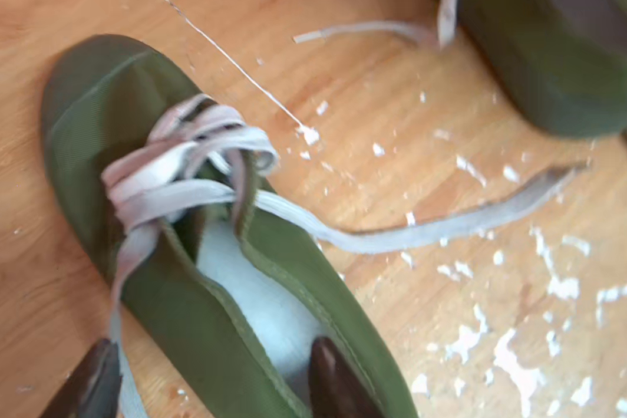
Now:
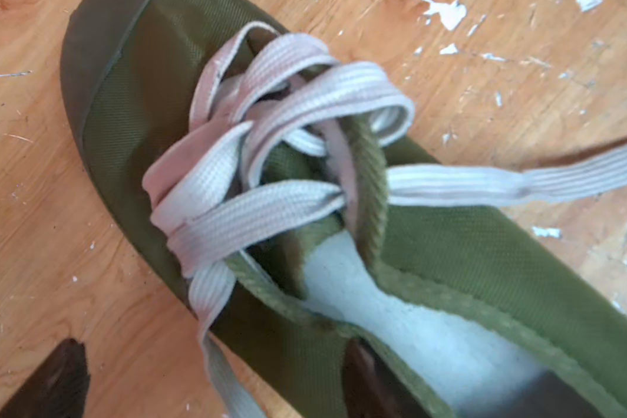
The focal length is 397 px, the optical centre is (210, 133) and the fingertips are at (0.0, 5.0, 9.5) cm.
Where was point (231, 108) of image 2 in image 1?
[182, 135]
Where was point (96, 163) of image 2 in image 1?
[57, 158]
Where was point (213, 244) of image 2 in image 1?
[156, 206]
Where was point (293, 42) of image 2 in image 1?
[227, 109]
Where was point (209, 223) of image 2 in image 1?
[156, 194]
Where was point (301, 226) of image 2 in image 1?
[210, 204]
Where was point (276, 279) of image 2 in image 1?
[183, 243]
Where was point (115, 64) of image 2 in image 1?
[93, 94]
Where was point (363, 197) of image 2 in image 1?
[245, 194]
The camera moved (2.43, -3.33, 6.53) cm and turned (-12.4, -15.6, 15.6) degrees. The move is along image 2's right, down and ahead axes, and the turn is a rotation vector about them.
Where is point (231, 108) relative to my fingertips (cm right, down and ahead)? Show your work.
Same point in image 1: (182, 135)
Lens distortion: small
With the camera's turn undone = (182, 135) rotated by (12.4, 15.6, -15.6) degrees = (280, 40)
Shift in y = 40 - 108 = -68 px
Pixels from centre = 40 - 133 = -93 px
Depth = (focal length × move down - pixels from centre × move ahead) / shift = (397 × (-3.33) - (-93) × 6.53) / (-68) = (-1322.01 - (-607.29)) / (-68) = -714.72 / (-68) = 10.5 cm
Right of the camera = (x - centre x) × depth / focal length = (231 - 210) × 10.5 / 397 = 0.6 cm
Down from the camera = (y - centre y) × depth / focal length = (108 - 133) × 10.5 / 397 = -0.7 cm
Offset = (right, down, depth) - fingertips = (0.6, -0.7, 10.5) - (0.0, 5.0, 9.5) = (0.6, -5.7, 1.0) cm
Would closing now pinch that exact spot? no
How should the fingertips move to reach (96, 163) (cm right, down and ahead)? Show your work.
Same point in image 1: (57, 158)
Lens distortion: small
With the camera's turn undone = (57, 158) rotated by (12.4, 15.6, -15.6) degrees = (171, 97)
Shift in x = 171 - 96 = 75 px
Pixels from centre = 171 - 210 = -39 px
Depth = (focal length × move right - pixels from centre × move ahead) / shift = (397 × 2.43 - (-39) × 6.53) / 75 = (964.71 - (-254.67)) / 75 = 1219.38 / 75 = 16.3 cm
Right of the camera = (x - centre x) × depth / focal length = (96 - 210) × 16.3 / 397 = -4.7 cm
Down from the camera = (y - centre y) × depth / focal length = (163 - 133) × 16.3 / 397 = 1.2 cm
Offset = (right, down, depth) - fingertips = (-4.7, 1.2, 16.3) - (0.0, 5.0, 9.5) = (-4.7, -3.8, 6.8) cm
Would closing now pinch that exact spot? no
